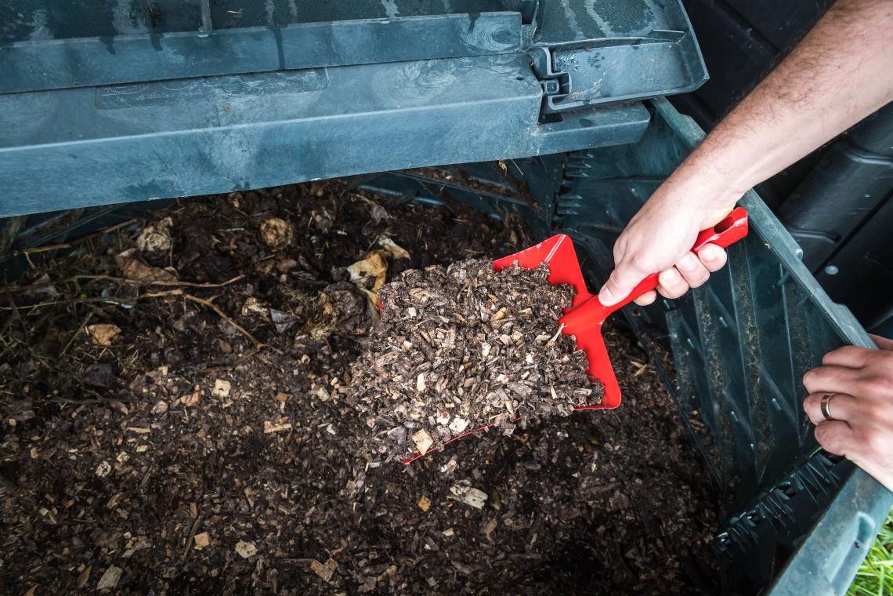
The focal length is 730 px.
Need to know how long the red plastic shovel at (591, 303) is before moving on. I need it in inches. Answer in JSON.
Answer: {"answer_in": 15.6}
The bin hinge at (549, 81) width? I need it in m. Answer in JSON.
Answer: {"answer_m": 0.025}
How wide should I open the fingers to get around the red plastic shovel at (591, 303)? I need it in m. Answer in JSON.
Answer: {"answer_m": 0.166}
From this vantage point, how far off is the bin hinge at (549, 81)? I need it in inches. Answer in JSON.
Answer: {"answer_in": 23.7}
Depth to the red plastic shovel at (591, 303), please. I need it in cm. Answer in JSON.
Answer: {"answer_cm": 66.5}
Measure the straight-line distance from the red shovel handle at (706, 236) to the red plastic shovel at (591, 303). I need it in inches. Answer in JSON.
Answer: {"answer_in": 5.6}
